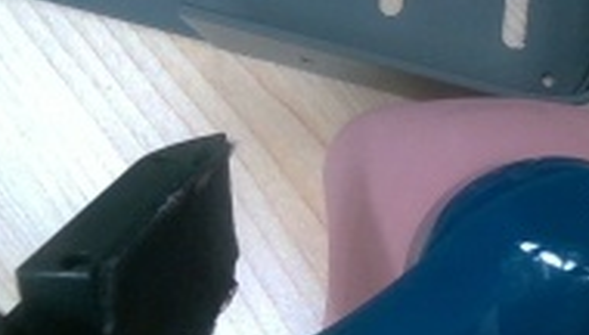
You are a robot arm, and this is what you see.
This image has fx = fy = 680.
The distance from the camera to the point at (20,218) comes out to 0.23 m.
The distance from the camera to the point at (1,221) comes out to 0.23 m.
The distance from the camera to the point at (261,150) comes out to 0.22 m.
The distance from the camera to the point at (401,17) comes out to 0.21 m.
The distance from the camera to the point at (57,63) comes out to 0.23 m.
